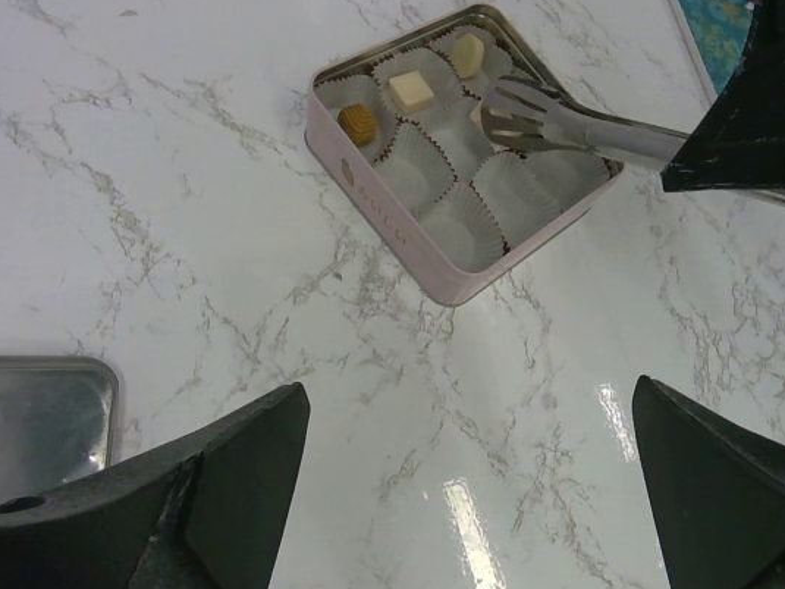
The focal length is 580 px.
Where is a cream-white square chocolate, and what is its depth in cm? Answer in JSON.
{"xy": [411, 93], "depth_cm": 44.4}
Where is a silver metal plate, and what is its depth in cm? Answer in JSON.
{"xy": [56, 403], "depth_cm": 32.3}
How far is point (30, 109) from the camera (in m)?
0.374
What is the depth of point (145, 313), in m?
0.357
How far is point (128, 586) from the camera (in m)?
0.073
